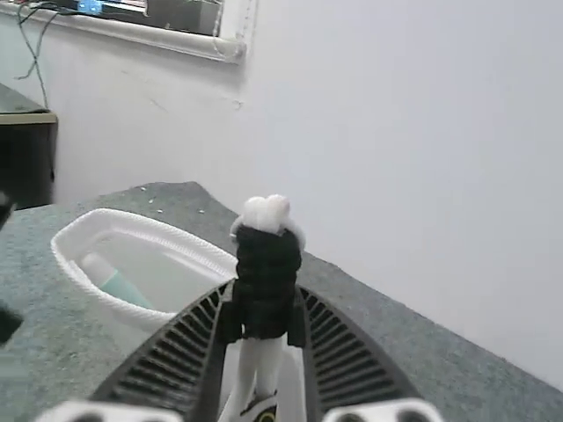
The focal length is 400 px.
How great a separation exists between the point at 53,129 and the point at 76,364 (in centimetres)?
102.2

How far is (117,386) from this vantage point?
0.080 meters

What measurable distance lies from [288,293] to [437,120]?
0.404 metres

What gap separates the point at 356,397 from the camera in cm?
8.0

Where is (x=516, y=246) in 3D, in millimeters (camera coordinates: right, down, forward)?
(230, 36, 402)

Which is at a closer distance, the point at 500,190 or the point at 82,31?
the point at 500,190

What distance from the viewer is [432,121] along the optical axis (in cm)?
46.5

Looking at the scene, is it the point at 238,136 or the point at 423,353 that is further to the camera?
the point at 238,136

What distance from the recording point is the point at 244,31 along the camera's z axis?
646 millimetres

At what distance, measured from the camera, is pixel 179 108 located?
30.43 inches

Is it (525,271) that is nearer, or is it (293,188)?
(525,271)

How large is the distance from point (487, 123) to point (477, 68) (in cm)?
6.4

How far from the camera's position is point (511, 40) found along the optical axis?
0.411m

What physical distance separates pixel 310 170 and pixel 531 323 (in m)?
0.324

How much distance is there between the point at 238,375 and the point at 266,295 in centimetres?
3.2

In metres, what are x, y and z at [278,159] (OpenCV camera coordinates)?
(-0.016, -0.081, 0.617)

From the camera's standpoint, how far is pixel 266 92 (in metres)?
0.630

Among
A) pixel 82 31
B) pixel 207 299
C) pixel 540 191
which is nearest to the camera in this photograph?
pixel 207 299

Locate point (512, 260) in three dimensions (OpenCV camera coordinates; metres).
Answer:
(0.227, 0.050, 0.404)

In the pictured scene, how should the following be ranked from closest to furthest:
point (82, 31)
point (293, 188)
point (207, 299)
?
point (207, 299)
point (293, 188)
point (82, 31)

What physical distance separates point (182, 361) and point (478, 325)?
16.30 inches

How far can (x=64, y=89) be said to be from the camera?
1.059m

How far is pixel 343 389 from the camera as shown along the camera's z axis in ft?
0.273
